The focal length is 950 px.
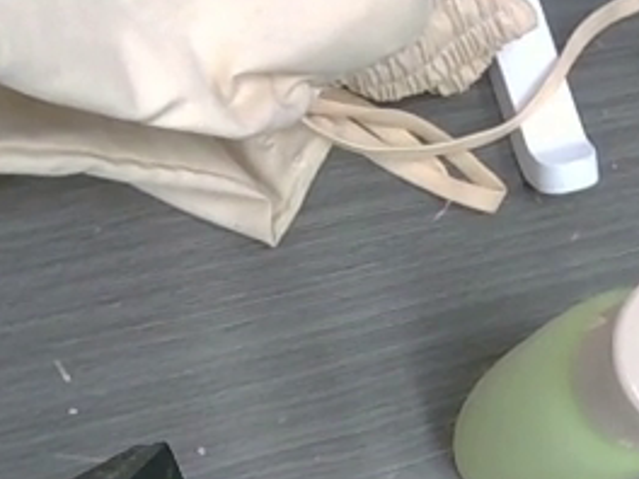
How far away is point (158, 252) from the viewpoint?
0.435 m

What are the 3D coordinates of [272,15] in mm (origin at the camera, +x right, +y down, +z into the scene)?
(-15, -80, 360)

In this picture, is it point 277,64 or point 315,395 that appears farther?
point 315,395

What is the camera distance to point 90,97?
31.3 centimetres

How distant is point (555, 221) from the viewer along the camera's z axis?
0.445 meters

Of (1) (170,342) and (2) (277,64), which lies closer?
(2) (277,64)

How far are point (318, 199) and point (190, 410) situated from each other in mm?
111

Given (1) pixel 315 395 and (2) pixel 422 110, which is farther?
(2) pixel 422 110

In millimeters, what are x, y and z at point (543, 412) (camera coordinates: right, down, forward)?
(72, 55, 296)

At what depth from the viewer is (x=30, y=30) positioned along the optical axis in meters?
0.293

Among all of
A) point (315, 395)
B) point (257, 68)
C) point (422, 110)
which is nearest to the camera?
point (257, 68)

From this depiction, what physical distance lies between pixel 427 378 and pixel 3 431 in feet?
0.592

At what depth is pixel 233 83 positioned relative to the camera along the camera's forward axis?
1.189 ft

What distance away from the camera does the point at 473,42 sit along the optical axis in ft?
1.385

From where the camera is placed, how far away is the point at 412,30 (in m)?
0.386

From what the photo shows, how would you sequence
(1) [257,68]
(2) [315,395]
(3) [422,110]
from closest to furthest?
(1) [257,68]
(2) [315,395]
(3) [422,110]

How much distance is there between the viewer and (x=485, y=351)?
42.6 cm

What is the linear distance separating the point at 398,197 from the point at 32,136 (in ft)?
0.531

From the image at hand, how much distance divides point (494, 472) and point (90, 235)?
20.5cm

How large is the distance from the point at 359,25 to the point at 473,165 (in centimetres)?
10.3

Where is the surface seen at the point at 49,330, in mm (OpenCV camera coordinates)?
(-114, 40, 424)

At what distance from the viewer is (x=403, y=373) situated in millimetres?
422
